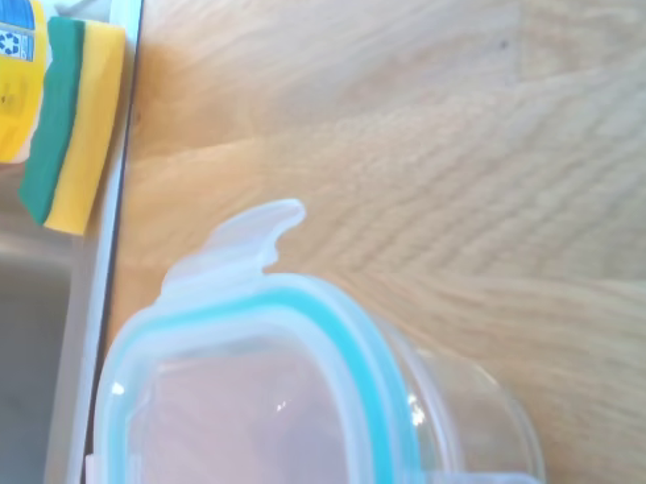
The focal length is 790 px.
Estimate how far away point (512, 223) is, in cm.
21.7
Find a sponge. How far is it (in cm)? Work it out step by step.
Position in the image: (69, 148)
Endpoints: (54, 229), (90, 22)
Size in the image = sqrt((90 - 54)**2 + (229 - 22)**2) = 210 px
Actual size ~ 10.6 cm
Distance from the camera = focal length * actual size / size in the image = 790 * 10.6 / 210 = 39.9 cm
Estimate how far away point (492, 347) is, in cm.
21.6
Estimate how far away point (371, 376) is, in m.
0.147
